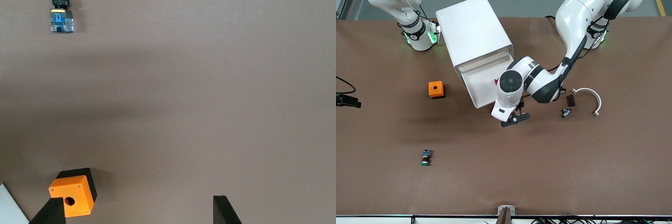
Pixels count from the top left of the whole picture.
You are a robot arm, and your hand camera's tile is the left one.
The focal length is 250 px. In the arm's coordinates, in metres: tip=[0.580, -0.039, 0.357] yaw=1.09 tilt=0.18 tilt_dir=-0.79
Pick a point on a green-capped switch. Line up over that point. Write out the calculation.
Green-capped switch: pixel (61, 8)
Where the gripper would land: (157, 86)
Offset right in the image ≈ -0.173 m
Offset up in the image ≈ 0.154 m
Image right, in the arm's axes = (cos(yaw), sin(yaw)) = (cos(1.09), sin(1.09)) = (0.462, 0.887)
Image up, in the arm's axes = (-sin(yaw), cos(yaw)) = (-0.887, 0.462)
Move = offset right × image right + offset up × image up = -0.173 × (0.462, 0.887) + 0.154 × (-0.887, 0.462) = (-0.217, -0.082) m
New position = tip + move = (0.580, -0.039) + (-0.217, -0.082) = (0.363, -0.121) m
Length of the move = √((-0.217)² + (-0.082)²) = 0.232 m
Already lined up (within 0.02 m)? 0.232 ≥ 0.02, so no
